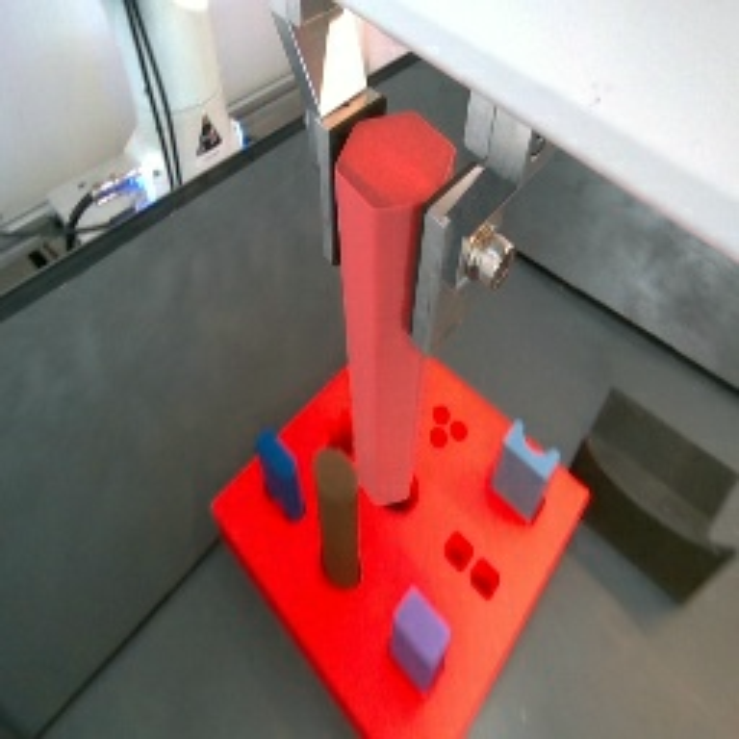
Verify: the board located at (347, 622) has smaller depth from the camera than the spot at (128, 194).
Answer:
Yes
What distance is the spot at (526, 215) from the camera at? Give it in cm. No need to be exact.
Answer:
About 62 cm.
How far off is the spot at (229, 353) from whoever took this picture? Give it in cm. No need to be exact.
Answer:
42 cm, roughly.
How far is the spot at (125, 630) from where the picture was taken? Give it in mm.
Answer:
Approximately 370 mm.
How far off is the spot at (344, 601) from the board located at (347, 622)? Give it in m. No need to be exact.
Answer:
About 0.01 m.
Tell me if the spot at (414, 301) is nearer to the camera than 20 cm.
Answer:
Yes
